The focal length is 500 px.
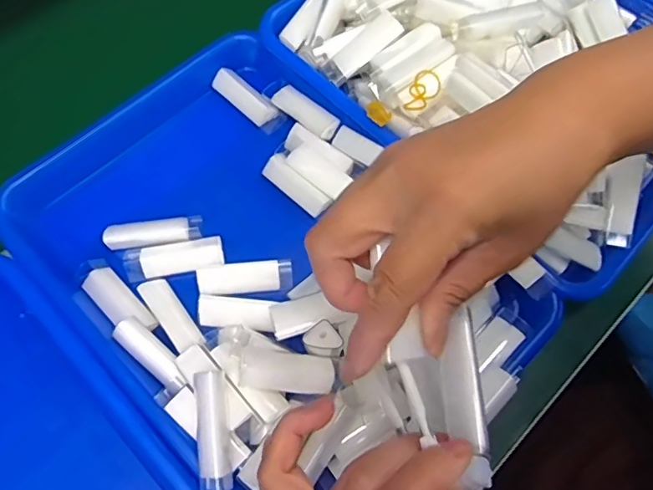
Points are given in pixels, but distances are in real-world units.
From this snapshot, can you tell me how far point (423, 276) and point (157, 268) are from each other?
22.1 centimetres

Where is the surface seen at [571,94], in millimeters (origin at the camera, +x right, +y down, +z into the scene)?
(98, -61, 202)

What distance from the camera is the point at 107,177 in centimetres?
39.2

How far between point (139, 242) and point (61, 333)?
7.8cm

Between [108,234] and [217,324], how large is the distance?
9.9 cm

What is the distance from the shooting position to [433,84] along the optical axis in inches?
13.65

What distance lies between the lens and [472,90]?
341 mm

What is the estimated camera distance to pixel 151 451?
289 millimetres

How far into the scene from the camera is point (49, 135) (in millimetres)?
1131

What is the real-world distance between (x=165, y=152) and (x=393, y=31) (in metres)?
0.202

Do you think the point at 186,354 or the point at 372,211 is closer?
the point at 372,211

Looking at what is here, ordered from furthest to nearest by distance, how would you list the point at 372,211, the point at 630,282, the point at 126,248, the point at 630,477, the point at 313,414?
the point at 630,282 → the point at 126,248 → the point at 630,477 → the point at 313,414 → the point at 372,211

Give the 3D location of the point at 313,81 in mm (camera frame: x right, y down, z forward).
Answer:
(-10, -127, 392)

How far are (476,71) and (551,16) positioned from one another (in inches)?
5.91

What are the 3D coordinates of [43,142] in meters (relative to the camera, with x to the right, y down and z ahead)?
(-0.629, -0.227, 1.120)

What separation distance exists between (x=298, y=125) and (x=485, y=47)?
0.478ft

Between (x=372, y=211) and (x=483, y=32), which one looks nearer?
(x=372, y=211)

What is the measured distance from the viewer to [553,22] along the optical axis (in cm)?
43.0

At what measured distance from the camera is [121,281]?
1.138 feet

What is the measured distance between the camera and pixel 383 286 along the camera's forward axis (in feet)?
0.618

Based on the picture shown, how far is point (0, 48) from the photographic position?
105.0cm

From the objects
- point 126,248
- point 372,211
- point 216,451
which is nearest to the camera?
point 372,211

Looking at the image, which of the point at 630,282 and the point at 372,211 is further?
the point at 630,282
